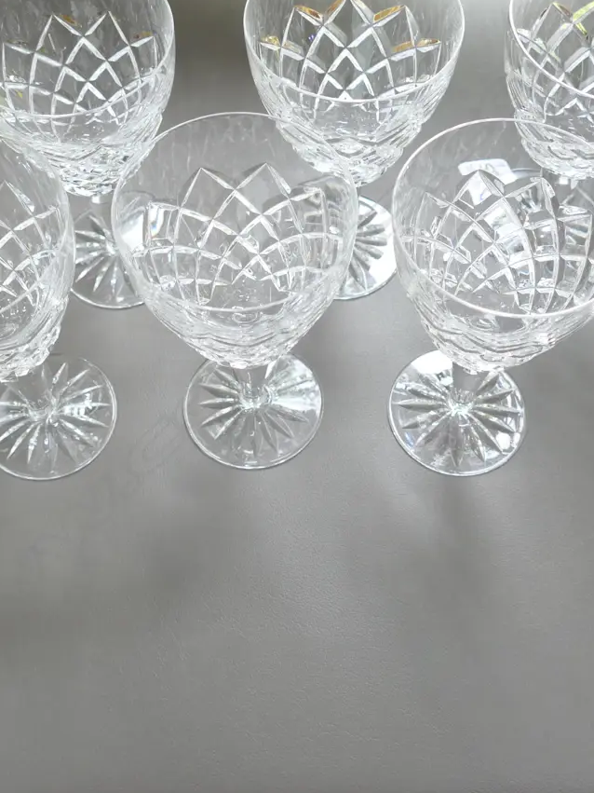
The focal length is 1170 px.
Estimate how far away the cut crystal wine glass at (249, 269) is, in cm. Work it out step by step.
Endpoints: (236, 112), (236, 469)
Real span ≈ 13.7 cm
Span in the image = 469 − 112 = 357 px
Distance = focal length × real span ÷ span in the image = 1170 × 13.7 ÷ 357 = 44.9 cm
